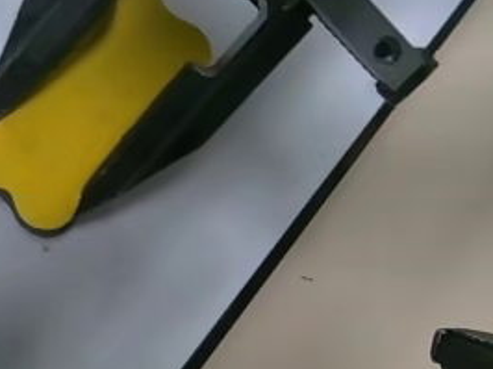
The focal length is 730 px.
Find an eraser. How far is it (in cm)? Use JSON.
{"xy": [73, 102], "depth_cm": 17.4}
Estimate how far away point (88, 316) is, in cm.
18.5
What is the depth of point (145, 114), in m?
0.17
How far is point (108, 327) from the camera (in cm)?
18.6
